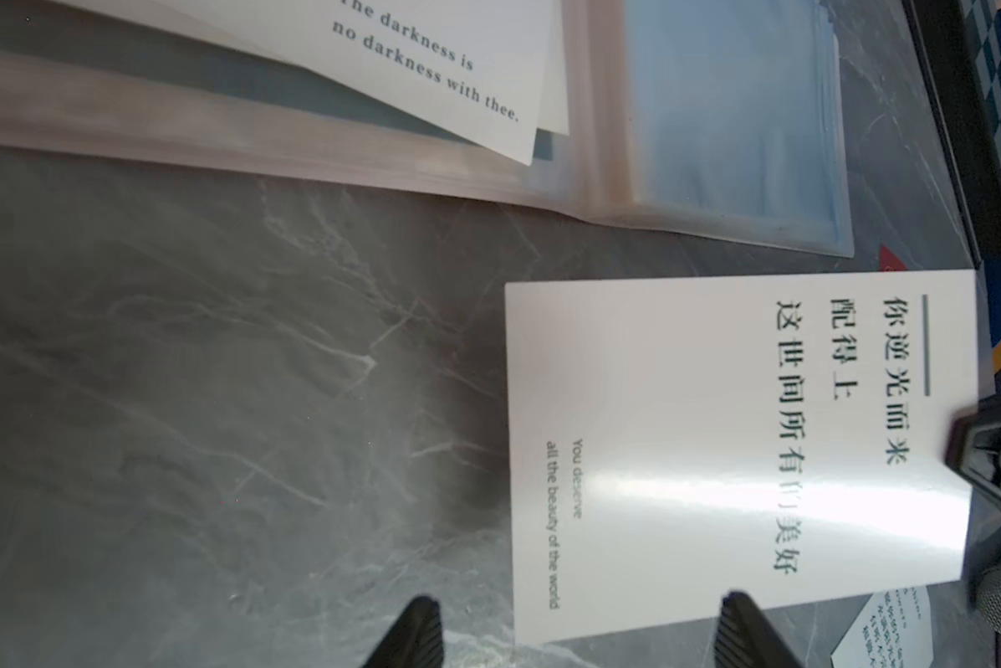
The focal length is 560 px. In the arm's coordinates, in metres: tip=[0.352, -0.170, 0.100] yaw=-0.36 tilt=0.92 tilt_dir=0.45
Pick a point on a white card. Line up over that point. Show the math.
White card: pixel (732, 416)
Spot straight below the gripper: (381, 533)
Offset right in the image ~ 0.069 m
Offset up in the image ~ 0.030 m
Image right, in the arm's axes = (cos(yaw), sin(yaw)) = (cos(-0.36), sin(-0.36)) = (0.936, -0.352)
Image up, in the arm's axes = (-sin(yaw), cos(yaw)) = (0.352, 0.936)
Move = offset right * image right + offset up * image up = 0.069 * (0.936, -0.352) + 0.030 * (0.352, 0.936) = (0.075, 0.004) m
New position = tip + move = (0.352, -0.170) + (0.075, 0.004) = (0.427, -0.166) m
Distance to move = sqrt(0.075**2 + 0.004**2) = 0.075 m
Lined up before the move (within 0.02 m)? 0.075 >= 0.02, so no
